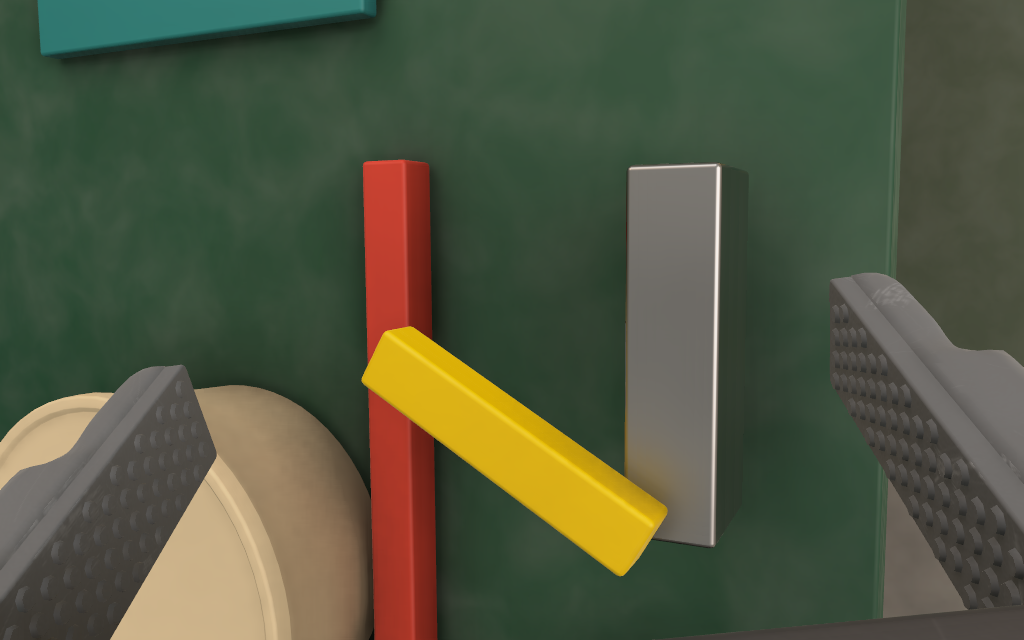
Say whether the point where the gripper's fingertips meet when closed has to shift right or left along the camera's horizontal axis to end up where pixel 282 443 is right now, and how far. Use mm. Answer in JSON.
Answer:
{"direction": "left", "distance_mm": 102}

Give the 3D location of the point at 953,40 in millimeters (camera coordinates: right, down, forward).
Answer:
(510, -323, 1003)

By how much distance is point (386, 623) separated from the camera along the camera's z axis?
0.39m

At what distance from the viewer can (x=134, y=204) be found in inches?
18.32

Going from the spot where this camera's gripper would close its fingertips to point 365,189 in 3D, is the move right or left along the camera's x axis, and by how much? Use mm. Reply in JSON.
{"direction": "left", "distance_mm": 62}

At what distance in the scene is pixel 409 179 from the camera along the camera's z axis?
0.37 metres

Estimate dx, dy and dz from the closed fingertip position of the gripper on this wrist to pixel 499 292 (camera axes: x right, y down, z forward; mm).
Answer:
(-4, -21, 225)

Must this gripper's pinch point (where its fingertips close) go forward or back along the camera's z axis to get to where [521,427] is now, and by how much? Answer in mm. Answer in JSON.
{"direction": "forward", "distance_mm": 124}

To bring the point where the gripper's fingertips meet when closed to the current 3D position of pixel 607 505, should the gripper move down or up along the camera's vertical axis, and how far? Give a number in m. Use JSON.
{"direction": "down", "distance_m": 0.048}

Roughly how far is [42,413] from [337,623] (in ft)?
0.52

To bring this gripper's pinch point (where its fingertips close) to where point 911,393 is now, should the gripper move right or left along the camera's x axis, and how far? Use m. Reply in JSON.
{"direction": "right", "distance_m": 0.053}

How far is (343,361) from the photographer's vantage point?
417mm

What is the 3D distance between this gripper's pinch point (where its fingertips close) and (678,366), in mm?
129

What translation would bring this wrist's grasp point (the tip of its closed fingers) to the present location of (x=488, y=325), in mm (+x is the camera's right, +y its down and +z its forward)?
(-9, -7, 229)

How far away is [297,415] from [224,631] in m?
0.11

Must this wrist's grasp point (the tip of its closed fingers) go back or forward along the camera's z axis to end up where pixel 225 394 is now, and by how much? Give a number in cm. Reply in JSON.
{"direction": "forward", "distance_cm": 26.1}

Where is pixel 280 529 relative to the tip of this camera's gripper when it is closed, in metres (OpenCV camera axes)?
(-0.093, 0.076, 0.201)

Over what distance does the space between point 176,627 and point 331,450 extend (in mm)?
99

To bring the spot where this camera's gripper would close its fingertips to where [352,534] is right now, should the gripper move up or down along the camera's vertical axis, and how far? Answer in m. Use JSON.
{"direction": "down", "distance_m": 0.088}

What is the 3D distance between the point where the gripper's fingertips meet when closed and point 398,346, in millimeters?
144
